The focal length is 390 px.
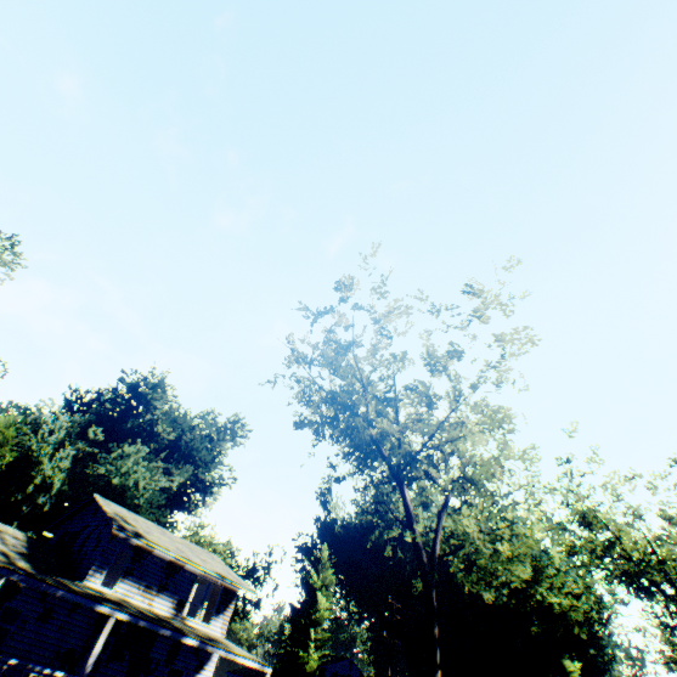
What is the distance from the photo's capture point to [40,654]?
18.8 meters

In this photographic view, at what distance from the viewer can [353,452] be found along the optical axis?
23.3 metres

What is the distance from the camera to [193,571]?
25.6m

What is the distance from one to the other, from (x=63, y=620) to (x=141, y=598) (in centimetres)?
401

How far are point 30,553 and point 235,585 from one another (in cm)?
1226

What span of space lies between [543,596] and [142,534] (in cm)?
5692

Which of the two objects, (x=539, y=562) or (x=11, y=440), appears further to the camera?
(x=539, y=562)

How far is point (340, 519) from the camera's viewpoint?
244ft

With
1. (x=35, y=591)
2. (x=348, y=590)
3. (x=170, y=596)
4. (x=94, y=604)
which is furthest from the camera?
(x=348, y=590)

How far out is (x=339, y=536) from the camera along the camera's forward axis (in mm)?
67886

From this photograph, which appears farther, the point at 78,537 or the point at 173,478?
the point at 173,478

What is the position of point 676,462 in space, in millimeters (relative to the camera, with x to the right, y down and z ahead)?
(27087, 9989, 33398)

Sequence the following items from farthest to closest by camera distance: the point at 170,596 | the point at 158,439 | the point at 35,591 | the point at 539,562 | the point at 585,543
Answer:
the point at 539,562 → the point at 158,439 → the point at 585,543 → the point at 170,596 → the point at 35,591

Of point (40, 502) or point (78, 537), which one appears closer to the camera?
point (78, 537)

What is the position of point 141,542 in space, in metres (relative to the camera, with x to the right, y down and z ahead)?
(-12.08, 12.48, 23.71)

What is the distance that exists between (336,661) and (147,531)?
51.9m

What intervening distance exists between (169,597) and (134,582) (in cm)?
256

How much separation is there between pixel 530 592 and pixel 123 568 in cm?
5234

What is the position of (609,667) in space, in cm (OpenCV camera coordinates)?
(3678, 4501, 5747)

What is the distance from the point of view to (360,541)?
65800 millimetres

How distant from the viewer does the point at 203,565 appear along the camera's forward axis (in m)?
25.2

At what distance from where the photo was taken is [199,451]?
147ft

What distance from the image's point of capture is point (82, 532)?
25.3 metres
